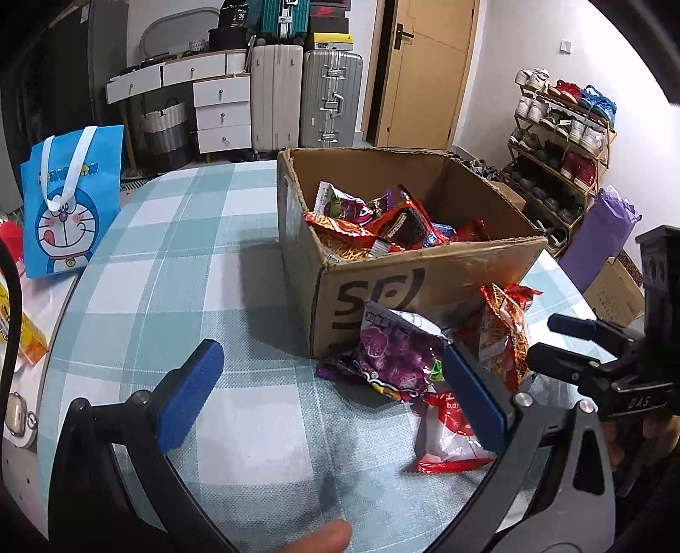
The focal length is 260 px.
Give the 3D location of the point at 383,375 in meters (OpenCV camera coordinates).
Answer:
(0.039, 0.082, 0.185)

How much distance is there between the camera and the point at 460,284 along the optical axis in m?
0.200

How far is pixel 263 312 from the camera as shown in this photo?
0.883 feet

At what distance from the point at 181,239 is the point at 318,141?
67.05 inches

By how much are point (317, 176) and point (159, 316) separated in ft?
0.815

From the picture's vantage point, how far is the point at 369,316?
0.586 feet

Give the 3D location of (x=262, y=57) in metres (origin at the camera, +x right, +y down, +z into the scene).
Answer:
(-0.458, -1.378, 1.270)

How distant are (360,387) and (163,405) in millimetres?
187

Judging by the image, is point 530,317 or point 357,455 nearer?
point 357,455

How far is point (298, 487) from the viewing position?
0.484 feet

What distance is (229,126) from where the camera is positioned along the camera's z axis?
1.612 metres

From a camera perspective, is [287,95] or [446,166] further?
[287,95]

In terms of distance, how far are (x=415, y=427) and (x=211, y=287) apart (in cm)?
26.2

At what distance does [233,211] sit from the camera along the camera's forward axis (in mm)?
404

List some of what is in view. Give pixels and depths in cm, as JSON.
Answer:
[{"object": "cardboard box", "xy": [425, 289], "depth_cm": 18.9}, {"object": "checked tablecloth", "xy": [179, 272], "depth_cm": 29.6}, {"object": "purple snack bag", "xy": [393, 353], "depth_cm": 18.4}]

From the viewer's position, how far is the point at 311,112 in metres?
1.634

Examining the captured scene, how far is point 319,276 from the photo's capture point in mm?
156

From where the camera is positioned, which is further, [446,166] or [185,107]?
[185,107]
